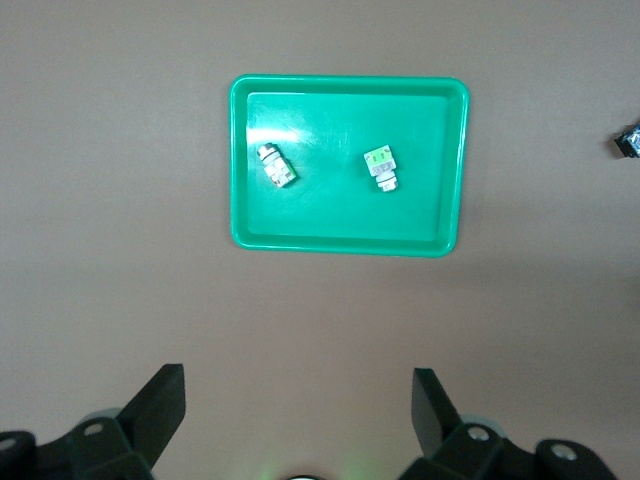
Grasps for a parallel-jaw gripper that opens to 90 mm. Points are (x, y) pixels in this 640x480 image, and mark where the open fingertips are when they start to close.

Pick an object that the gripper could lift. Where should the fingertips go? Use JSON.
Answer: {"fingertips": [[263, 174], [291, 154]]}

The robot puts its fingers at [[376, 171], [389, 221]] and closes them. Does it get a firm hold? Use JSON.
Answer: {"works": false, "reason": "finger_hits_object"}

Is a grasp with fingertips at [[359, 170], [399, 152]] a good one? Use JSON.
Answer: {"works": true}

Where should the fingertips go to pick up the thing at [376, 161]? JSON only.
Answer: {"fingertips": [[363, 176], [400, 162]]}

